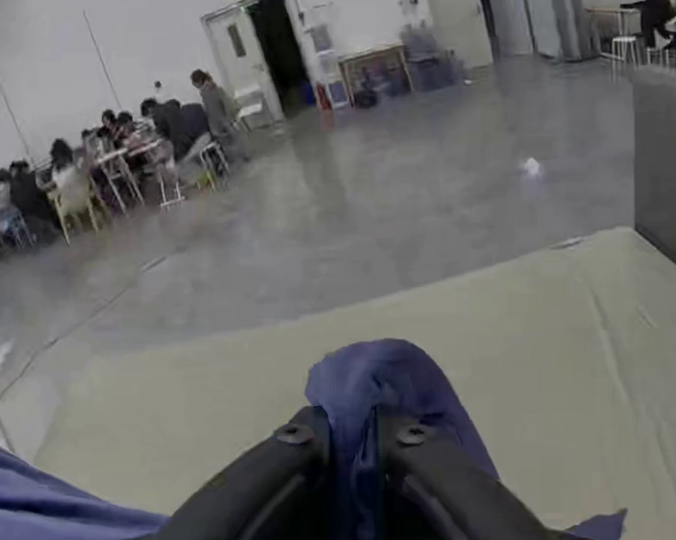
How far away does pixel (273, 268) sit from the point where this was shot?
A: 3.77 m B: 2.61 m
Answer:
B
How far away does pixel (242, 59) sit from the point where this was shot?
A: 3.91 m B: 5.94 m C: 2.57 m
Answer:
B
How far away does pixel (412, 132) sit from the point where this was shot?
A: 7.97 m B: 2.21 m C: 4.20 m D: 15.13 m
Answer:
C
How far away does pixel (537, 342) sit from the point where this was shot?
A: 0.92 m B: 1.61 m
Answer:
A
